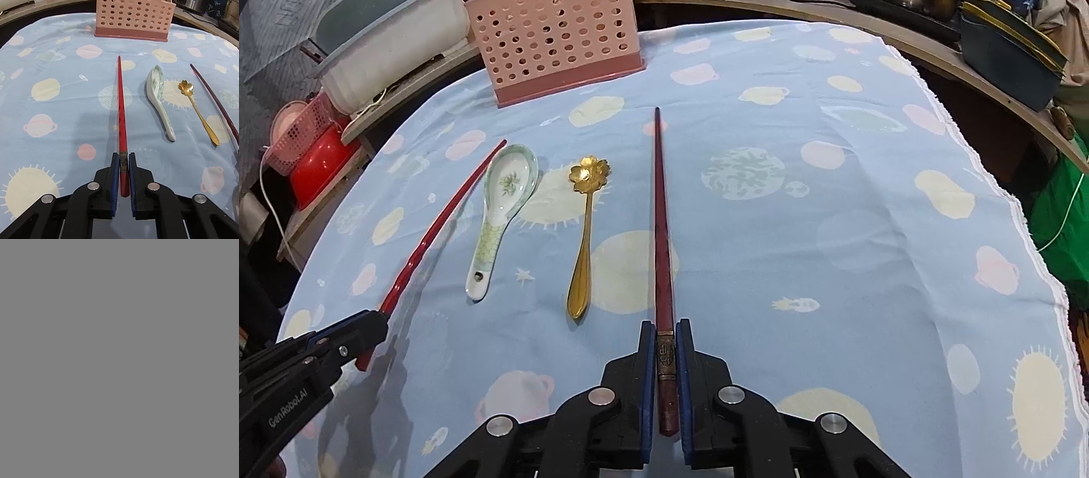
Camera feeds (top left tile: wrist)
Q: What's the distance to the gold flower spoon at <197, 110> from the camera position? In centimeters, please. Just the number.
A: 20.6
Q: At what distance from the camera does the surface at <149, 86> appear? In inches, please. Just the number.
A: 8.2
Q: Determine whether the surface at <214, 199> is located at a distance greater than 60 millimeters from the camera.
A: yes
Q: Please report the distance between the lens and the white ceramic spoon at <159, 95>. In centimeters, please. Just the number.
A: 21.4
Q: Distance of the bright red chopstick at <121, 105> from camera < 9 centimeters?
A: no
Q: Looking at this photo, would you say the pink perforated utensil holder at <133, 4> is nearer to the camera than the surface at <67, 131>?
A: no
